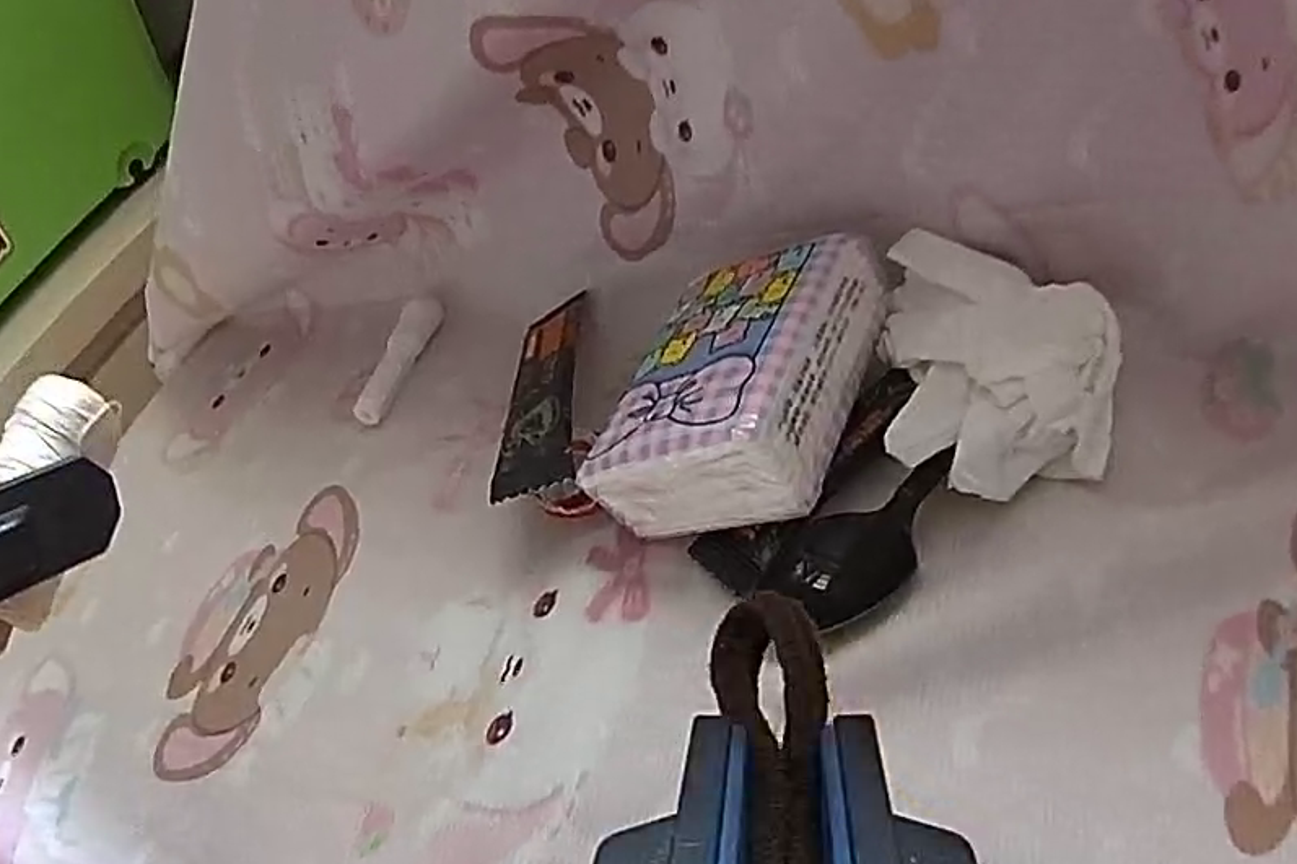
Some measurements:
> If the robot exchanged the positions of the white tissue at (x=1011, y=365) and the tissue pack, would the tissue pack appear on the left or right of the white tissue?
right
> Camera's view: is rightward or leftward the way to push the tissue pack so it ends up touching the white tissue?
rightward
